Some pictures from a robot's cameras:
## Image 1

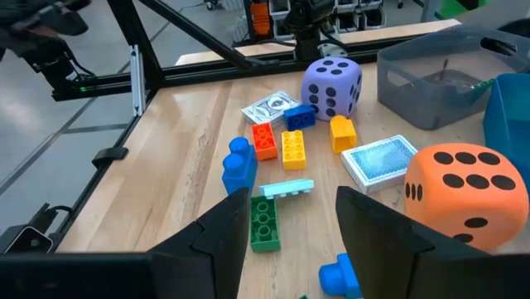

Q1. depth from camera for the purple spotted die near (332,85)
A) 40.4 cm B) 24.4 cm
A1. A) 40.4 cm

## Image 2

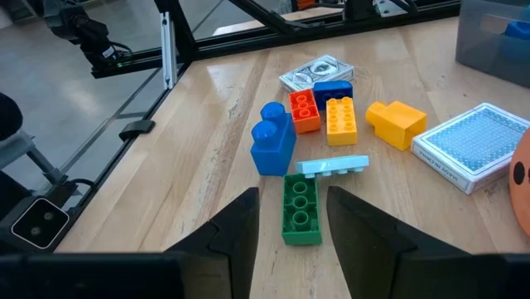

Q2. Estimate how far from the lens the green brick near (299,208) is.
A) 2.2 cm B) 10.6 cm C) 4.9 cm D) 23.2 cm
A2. D) 23.2 cm

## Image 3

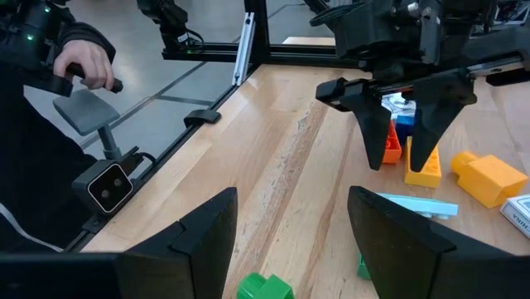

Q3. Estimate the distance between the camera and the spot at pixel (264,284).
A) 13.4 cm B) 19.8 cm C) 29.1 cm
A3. B) 19.8 cm

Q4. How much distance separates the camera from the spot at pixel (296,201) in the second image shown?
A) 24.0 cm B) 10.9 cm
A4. A) 24.0 cm

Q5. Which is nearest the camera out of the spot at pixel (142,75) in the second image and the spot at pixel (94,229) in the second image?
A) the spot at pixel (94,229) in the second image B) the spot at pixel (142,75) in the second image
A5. A) the spot at pixel (94,229) in the second image

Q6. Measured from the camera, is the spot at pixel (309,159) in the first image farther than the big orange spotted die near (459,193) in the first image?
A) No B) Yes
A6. B) Yes

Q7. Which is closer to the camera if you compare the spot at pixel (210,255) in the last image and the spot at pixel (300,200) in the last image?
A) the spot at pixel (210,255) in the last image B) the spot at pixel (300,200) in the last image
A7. A) the spot at pixel (210,255) in the last image

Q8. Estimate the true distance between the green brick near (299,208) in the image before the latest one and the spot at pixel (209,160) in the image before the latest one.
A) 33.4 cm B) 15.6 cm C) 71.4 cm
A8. B) 15.6 cm

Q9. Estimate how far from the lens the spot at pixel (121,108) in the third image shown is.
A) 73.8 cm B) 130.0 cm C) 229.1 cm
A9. C) 229.1 cm

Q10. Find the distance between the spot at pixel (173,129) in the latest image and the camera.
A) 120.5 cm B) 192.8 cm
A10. B) 192.8 cm

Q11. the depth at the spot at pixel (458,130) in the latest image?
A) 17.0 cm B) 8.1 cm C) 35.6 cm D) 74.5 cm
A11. C) 35.6 cm

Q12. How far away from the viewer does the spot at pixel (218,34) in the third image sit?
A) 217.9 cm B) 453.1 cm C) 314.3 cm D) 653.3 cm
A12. C) 314.3 cm

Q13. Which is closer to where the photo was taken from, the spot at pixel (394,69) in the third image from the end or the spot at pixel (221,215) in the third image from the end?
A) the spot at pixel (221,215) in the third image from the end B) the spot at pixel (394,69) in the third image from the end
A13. A) the spot at pixel (221,215) in the third image from the end

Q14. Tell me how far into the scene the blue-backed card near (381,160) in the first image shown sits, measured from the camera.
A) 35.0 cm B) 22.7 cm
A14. A) 35.0 cm

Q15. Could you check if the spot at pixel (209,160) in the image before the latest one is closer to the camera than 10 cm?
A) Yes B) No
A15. B) No

